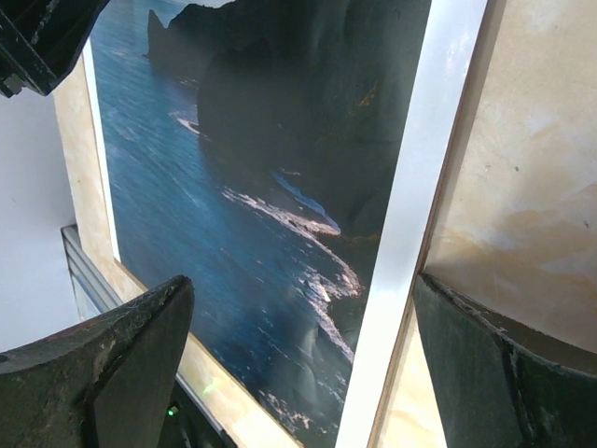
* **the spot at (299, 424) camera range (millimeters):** 230
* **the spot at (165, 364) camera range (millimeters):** 121
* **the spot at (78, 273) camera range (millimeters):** 547
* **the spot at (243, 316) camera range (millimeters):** 242
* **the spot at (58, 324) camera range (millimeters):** 615
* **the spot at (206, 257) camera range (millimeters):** 257
